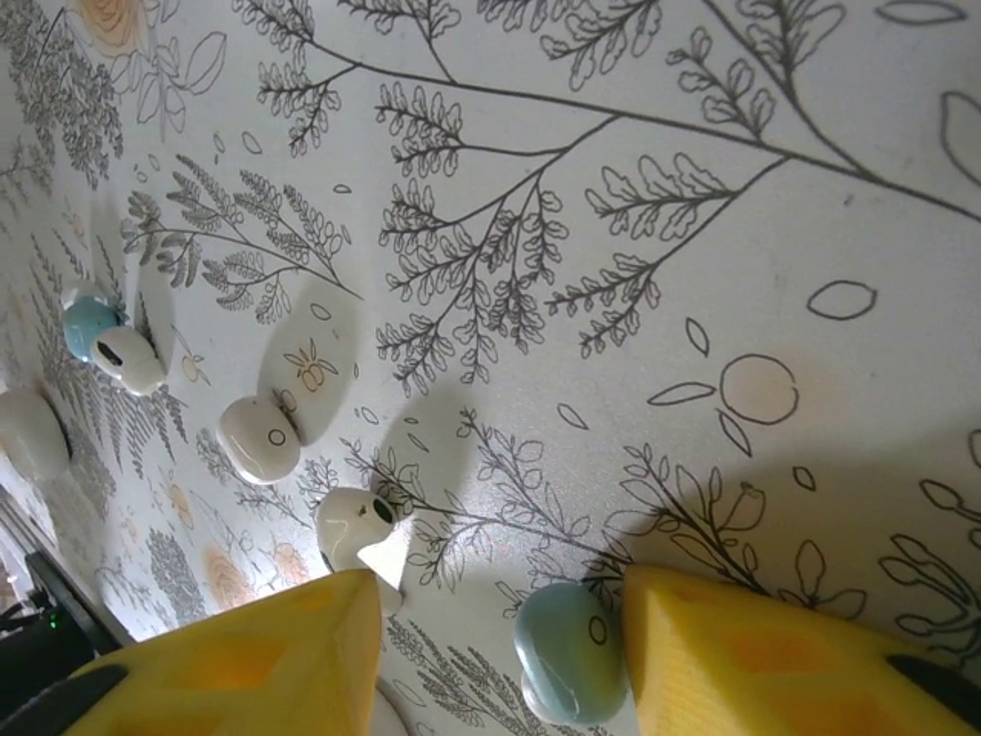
**Question:** Sweeping the small pale blue bud at (570, 652) farther from the white earbud at (360, 529): fingers go on which side of the small pale blue bud at (570, 652), left or right, in the camera view?
**Answer:** left

**Question:** A person stands across from the camera looking straight at it. To that person, is the small pale blue bud at (570, 652) on the right or left side of the white earbud at (360, 529)?
**Answer:** left

